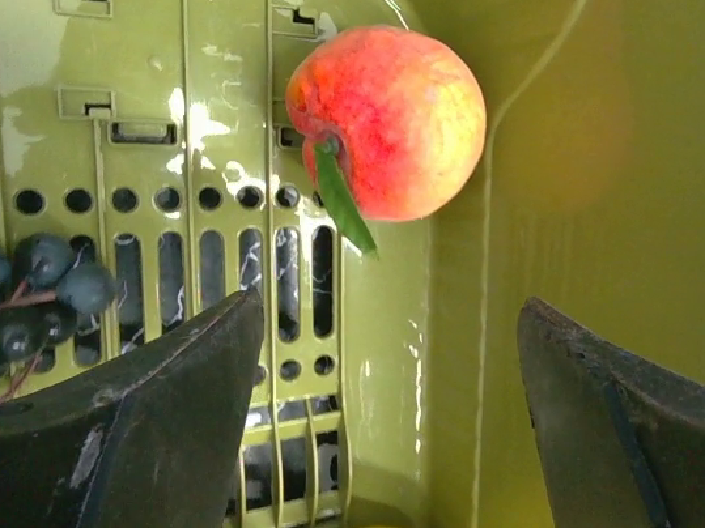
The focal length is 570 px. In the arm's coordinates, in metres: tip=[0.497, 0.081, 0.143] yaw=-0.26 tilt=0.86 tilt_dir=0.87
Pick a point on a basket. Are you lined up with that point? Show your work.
Basket: pixel (79, 50)
Where the gripper would land if lowered vertically: (283, 252)
Error right in the image ~ -0.075 m
Error up in the image ~ 0.078 m
Image right, in the arm's axes = (cos(yaw), sin(yaw)) = (cos(-0.26), sin(-0.26)) = (0.966, -0.257)
Image up, in the arm's axes = (-sin(yaw), cos(yaw)) = (0.257, 0.966)
Move = error right * image right + error up * image up = -0.075 * (0.966, -0.257) + 0.078 * (0.257, 0.966) = (-0.052, 0.095) m
Goal = tip + move = (0.497, 0.081) + (-0.052, 0.095) = (0.445, 0.176) m
Length of the move = sqrt((-0.052)**2 + 0.095**2) = 0.108 m
Lined up (within 0.02 m)? 0.108 >= 0.02, so no
